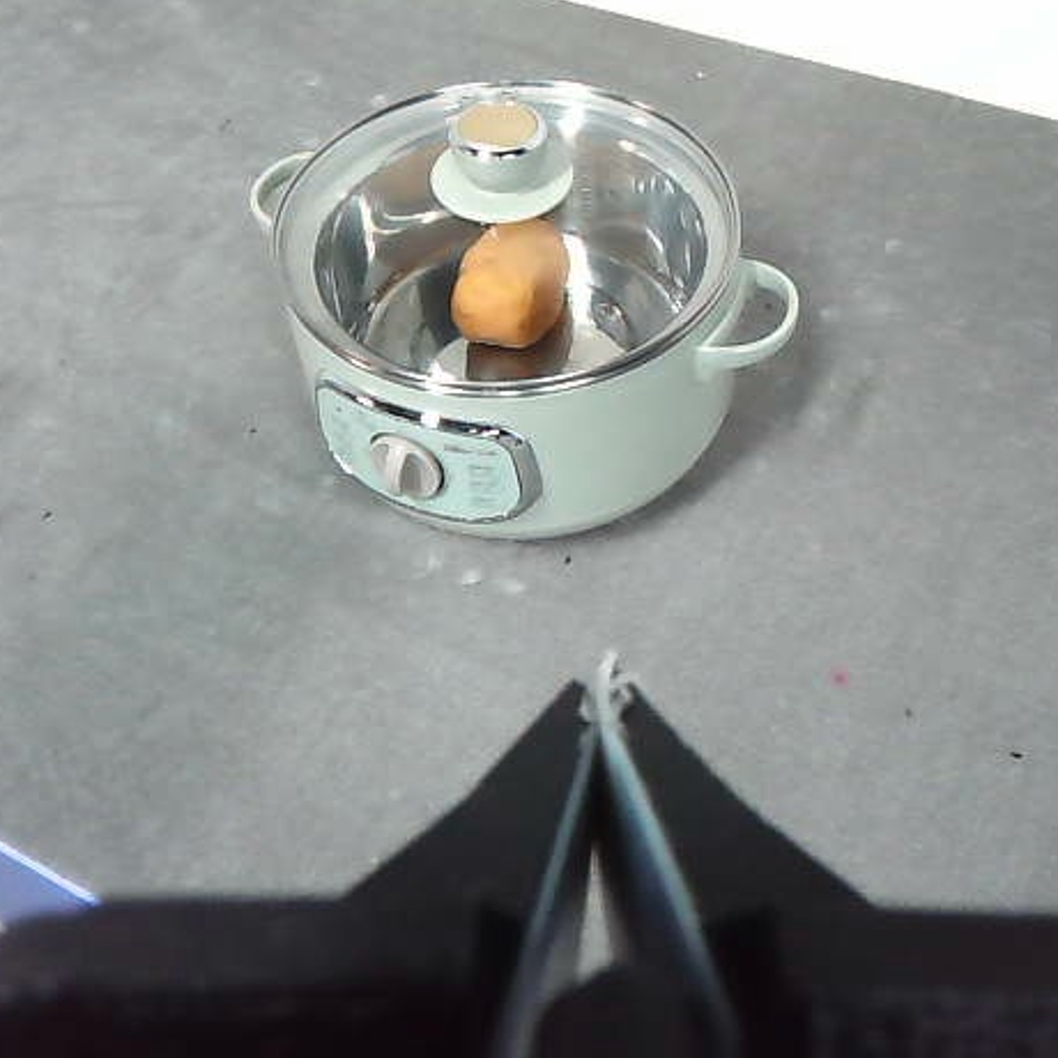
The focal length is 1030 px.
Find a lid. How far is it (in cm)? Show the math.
Location: (640, 185)
Opposite edges: (274, 238), (737, 238)
Apparent size = 737 - 274 = 463 px
True size ≈ 24.1 cm
Distance = focal length · true size / apparent size = 1030 · 24.1 / 463 = 53.6 cm
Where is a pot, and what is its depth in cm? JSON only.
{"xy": [546, 449], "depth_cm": 49.7}
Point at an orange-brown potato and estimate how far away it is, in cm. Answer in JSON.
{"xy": [504, 281], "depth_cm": 56.0}
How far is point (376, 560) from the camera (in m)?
0.57
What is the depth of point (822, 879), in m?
0.08
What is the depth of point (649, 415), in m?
0.51
